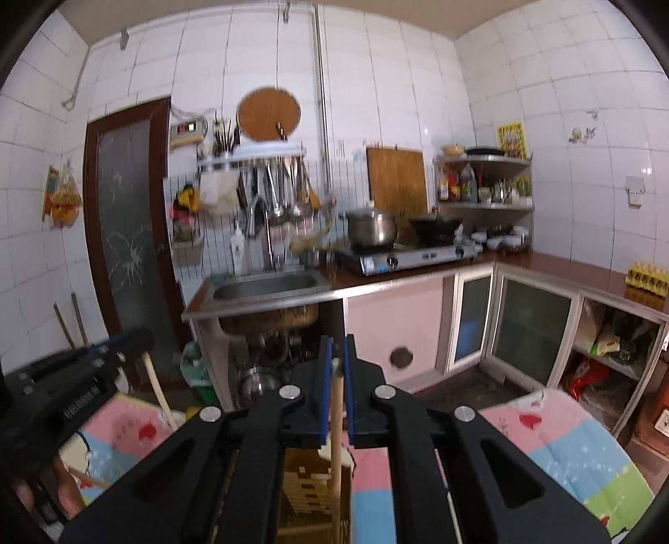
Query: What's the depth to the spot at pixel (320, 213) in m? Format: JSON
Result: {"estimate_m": 1.43}
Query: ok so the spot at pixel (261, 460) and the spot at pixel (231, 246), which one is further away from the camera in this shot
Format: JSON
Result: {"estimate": "spot at pixel (231, 246)"}
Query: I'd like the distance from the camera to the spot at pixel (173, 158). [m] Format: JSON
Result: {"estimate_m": 1.13}
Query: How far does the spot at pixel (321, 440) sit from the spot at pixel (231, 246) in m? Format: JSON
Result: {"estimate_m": 1.41}
